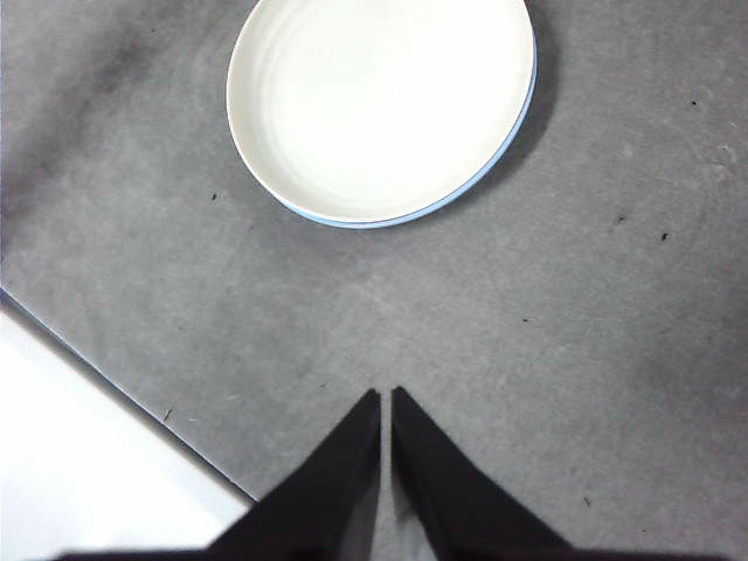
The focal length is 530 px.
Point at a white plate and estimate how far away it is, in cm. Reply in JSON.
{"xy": [381, 103], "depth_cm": 36.1}
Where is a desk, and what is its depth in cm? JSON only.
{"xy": [608, 350], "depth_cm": 28.5}
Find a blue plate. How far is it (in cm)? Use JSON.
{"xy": [497, 158], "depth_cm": 30.4}
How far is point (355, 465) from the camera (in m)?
0.086
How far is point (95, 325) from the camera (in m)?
0.396
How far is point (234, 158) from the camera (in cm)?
39.7
